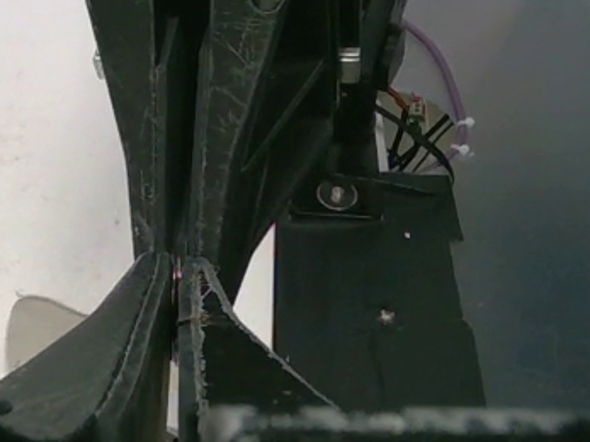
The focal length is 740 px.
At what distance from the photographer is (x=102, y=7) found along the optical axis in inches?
6.20

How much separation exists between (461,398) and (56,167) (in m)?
0.343

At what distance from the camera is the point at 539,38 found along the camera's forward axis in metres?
0.728

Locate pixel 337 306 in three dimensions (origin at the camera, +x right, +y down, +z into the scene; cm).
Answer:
(2.7, 5.8, 51.2)

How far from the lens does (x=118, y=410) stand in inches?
2.91

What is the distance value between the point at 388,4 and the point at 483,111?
198 mm

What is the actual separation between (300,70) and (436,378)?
0.356 meters

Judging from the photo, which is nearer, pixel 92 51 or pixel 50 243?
pixel 50 243

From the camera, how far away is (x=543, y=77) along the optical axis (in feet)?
2.269

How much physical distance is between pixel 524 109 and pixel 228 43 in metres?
0.552

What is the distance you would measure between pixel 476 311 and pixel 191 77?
0.397 m

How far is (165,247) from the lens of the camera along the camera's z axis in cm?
16.1

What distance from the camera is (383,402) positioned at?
1.549ft

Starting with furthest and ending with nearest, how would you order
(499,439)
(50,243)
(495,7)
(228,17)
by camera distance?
(495,7) → (50,243) → (228,17) → (499,439)

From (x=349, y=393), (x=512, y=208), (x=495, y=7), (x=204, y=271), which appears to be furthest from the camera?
(x=495, y=7)

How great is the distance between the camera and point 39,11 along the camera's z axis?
2.277ft

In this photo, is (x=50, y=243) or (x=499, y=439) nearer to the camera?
(x=499, y=439)

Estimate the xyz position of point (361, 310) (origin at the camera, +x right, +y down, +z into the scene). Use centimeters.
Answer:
(4.3, 6.0, 51.2)

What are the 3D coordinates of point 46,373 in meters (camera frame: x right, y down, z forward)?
(-0.029, 0.018, 0.084)

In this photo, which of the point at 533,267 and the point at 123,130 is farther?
the point at 533,267

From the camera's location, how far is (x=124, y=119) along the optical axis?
0.163m

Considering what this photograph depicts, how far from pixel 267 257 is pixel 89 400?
0.460 m

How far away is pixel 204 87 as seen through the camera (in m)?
0.160
